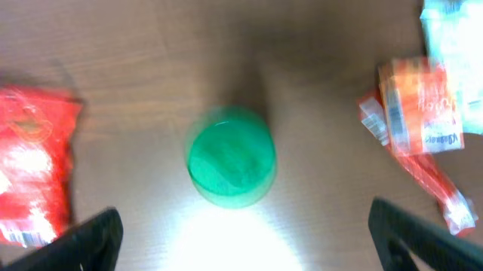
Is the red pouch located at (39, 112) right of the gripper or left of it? left
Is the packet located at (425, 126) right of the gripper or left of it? right
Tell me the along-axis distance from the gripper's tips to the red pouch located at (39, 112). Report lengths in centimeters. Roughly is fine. 17
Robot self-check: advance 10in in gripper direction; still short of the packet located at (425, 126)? no
